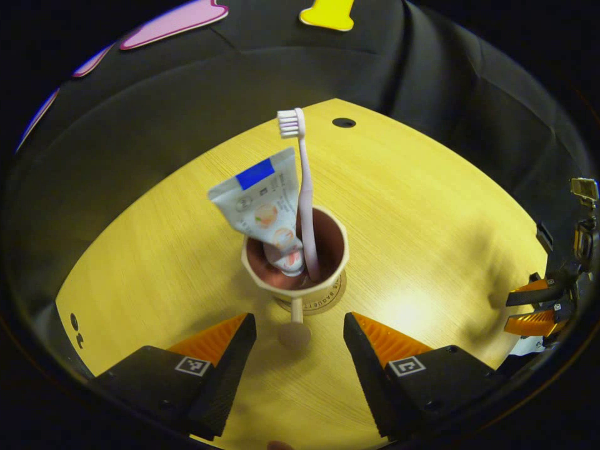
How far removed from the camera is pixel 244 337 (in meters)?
0.108

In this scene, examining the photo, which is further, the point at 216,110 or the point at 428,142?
the point at 428,142

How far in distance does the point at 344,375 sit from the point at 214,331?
0.578 feet

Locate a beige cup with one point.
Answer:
(296,282)

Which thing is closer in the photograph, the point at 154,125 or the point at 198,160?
the point at 154,125

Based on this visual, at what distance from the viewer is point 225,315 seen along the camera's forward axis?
0.211 m

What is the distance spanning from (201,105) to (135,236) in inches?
11.09

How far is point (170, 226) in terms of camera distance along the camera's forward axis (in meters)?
0.277

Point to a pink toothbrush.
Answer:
[305,187]

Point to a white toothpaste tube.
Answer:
(265,202)

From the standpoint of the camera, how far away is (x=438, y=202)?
285 millimetres

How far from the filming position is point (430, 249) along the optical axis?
0.244 meters

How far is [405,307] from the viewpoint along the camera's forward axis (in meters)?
0.205

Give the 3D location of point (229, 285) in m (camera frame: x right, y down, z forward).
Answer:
(-0.089, 0.086, 0.231)

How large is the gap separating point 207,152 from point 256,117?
0.134 meters

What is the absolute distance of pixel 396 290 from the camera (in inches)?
8.61

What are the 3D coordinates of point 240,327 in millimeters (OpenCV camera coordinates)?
(-40, 77, 113)

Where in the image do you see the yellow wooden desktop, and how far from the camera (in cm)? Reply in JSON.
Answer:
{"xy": [426, 212], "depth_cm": 27.6}

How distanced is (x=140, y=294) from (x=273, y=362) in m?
0.227

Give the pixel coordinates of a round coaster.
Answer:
(319, 302)

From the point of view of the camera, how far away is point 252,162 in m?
0.342

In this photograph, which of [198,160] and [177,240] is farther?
[198,160]
